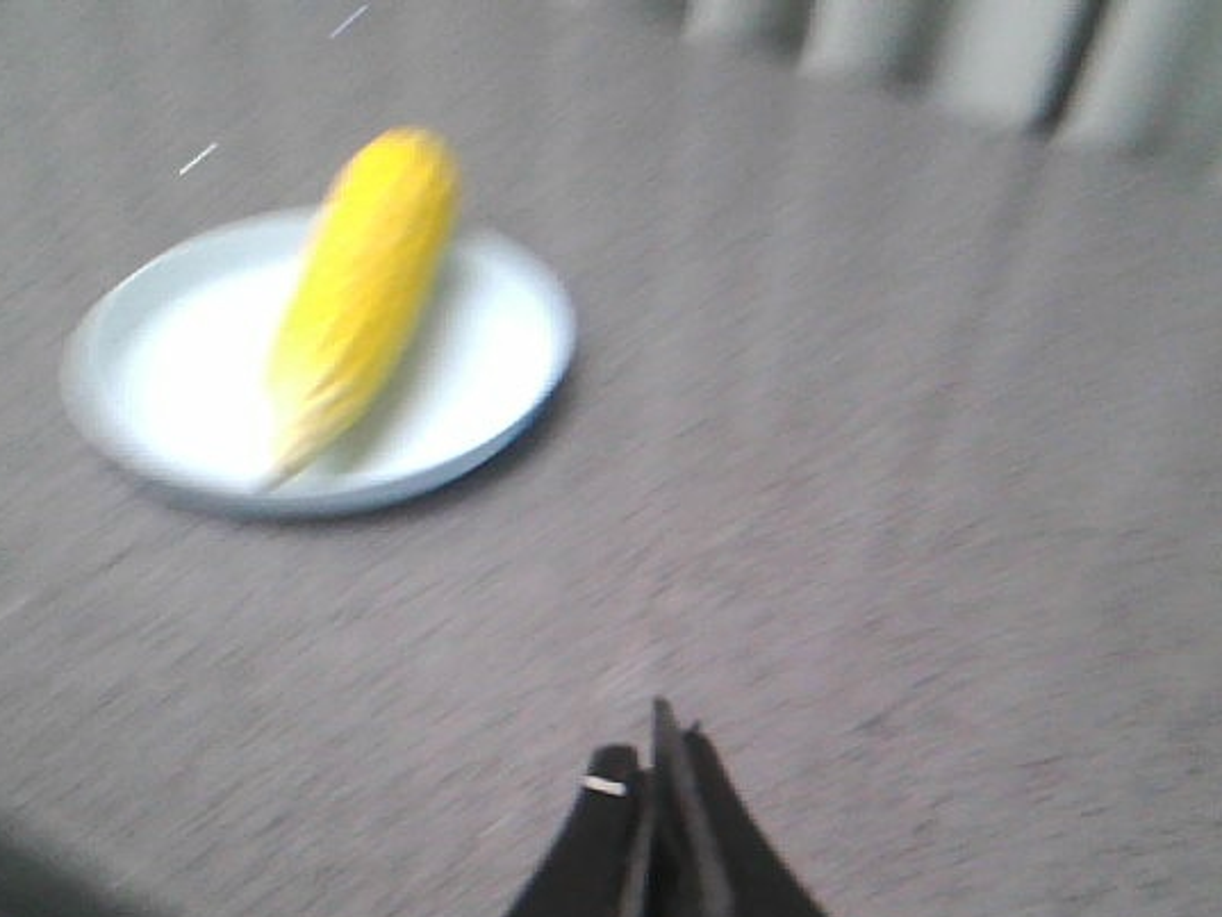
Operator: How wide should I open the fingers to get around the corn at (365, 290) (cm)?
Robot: Approximately 4.8 centimetres.
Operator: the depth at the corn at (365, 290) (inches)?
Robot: Somewhere near 16.7 inches.
